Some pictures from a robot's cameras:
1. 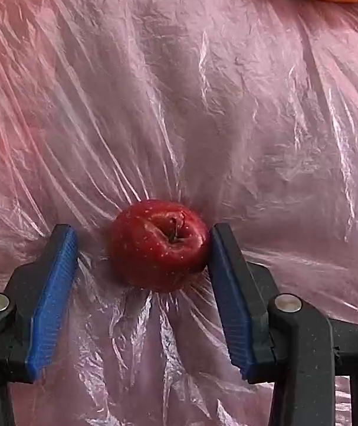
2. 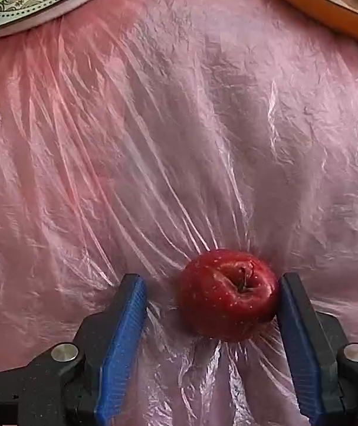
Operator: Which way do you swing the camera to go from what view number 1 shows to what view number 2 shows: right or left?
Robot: left
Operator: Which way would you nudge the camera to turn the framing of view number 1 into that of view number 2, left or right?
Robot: left
